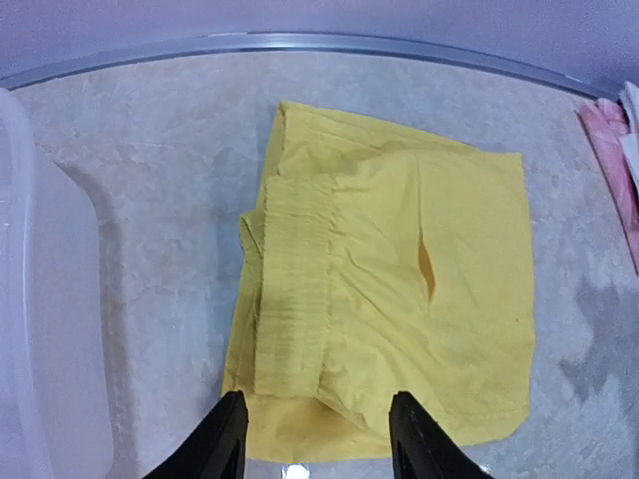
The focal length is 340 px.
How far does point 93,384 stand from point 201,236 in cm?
15.8

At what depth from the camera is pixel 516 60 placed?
380 mm

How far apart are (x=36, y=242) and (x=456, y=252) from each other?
295mm

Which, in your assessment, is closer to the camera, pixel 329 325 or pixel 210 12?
pixel 329 325

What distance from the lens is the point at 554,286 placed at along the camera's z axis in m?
0.318

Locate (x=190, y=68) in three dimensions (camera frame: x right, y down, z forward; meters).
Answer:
(-0.131, -0.172, 0.307)

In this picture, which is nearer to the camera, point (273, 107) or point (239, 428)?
point (239, 428)

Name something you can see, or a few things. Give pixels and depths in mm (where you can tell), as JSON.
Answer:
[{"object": "pink cloth", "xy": [611, 160]}, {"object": "white basket", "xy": [40, 299], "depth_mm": 148}]

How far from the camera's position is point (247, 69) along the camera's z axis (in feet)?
1.028

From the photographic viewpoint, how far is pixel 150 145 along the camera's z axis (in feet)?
0.948

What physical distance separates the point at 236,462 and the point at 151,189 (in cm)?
26.2

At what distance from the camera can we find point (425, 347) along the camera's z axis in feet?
0.784

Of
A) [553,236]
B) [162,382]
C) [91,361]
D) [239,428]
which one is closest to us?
[239,428]

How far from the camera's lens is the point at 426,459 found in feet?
0.197

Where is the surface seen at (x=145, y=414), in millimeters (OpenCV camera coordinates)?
(-154, 161, 248)

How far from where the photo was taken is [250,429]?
238mm

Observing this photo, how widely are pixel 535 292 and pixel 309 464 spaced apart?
0.947 feet

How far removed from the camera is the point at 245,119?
0.998ft
